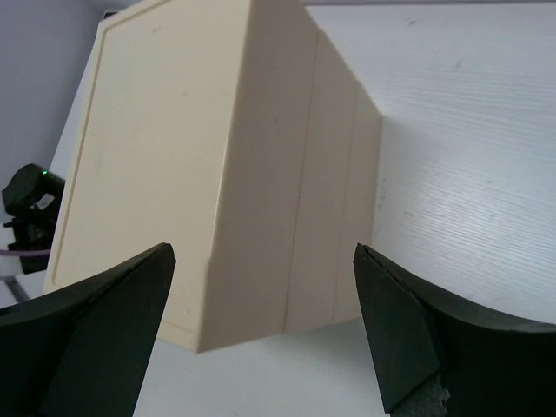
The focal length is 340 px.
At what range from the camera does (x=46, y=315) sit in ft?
0.23

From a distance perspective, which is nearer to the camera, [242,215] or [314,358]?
[242,215]

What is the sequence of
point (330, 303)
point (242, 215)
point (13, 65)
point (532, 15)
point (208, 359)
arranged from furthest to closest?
point (13, 65), point (208, 359), point (532, 15), point (330, 303), point (242, 215)

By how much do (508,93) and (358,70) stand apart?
165 mm

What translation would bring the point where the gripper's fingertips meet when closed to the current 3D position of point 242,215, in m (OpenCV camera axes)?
(-0.013, -0.015, 0.037)

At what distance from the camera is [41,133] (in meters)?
0.84

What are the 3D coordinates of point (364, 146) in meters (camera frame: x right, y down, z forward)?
(0.086, -0.068, 0.341)

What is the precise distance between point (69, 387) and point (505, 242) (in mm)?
340

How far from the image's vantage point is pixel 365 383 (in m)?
0.35

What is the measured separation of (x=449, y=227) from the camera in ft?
1.09

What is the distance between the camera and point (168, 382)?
50.0 centimetres

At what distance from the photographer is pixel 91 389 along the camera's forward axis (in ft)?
0.28

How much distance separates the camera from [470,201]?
326 mm

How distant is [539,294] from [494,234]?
0.194 feet

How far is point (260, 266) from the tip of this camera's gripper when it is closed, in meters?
0.05

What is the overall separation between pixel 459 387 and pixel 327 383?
0.34 meters

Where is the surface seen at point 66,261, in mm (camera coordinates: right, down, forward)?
(-158, 35, 252)

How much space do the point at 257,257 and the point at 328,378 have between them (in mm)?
243

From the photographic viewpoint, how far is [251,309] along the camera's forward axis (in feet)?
0.63

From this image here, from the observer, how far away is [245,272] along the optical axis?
0.620ft

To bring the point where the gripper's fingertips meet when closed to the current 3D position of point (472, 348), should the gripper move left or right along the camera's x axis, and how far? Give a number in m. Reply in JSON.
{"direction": "right", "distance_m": 0.041}

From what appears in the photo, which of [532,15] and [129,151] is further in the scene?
[532,15]

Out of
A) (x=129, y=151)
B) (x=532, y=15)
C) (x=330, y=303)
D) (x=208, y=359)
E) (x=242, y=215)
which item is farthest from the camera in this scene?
(x=208, y=359)

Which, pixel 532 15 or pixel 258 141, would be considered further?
pixel 532 15

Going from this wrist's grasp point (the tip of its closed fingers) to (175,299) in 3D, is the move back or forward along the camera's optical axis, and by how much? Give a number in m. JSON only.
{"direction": "forward", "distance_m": 0.033}

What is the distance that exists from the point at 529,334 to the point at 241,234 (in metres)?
0.15

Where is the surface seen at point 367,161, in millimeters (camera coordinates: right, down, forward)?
(93, -55, 353)
